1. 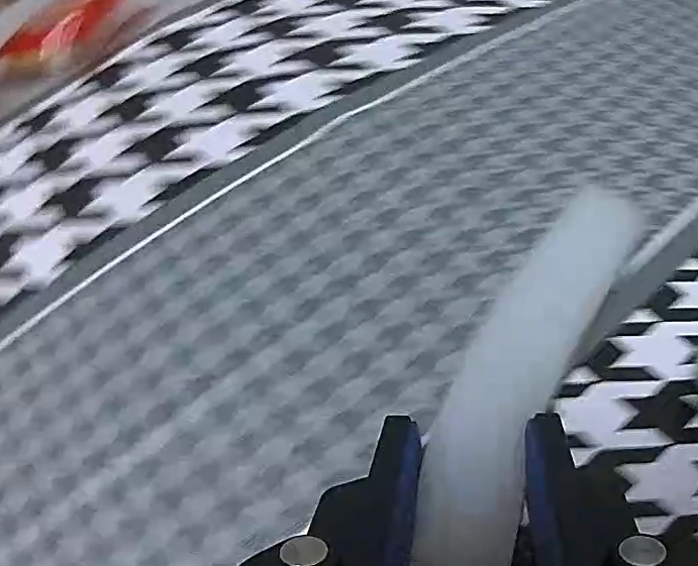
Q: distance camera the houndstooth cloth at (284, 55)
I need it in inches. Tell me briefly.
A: Approximately 9.3 in.
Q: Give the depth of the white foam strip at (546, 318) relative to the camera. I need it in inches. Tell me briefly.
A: 5.5 in from the camera.
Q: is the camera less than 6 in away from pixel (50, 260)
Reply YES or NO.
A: NO
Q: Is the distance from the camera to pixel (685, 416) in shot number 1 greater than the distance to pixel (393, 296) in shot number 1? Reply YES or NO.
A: NO
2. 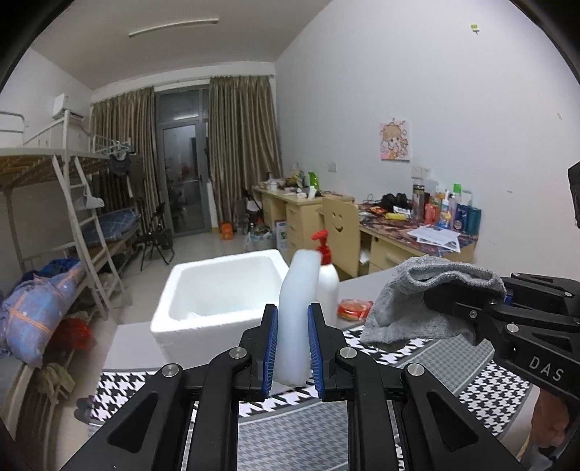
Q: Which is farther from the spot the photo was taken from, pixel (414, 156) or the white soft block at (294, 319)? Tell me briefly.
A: It's pixel (414, 156).
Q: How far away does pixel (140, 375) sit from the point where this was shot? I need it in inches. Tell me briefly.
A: Somewhere near 11.2 in.
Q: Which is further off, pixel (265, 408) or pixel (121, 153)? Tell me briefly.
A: The more distant is pixel (121, 153).
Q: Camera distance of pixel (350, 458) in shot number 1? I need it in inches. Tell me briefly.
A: Roughly 5.3 in from the viewpoint.
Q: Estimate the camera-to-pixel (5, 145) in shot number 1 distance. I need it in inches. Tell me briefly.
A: Maybe 9.4 in.
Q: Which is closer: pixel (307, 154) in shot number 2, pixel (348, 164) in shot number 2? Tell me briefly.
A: It looks like pixel (348, 164) in shot number 2 is nearer.
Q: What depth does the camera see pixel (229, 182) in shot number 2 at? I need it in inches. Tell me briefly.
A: 135.5 in.
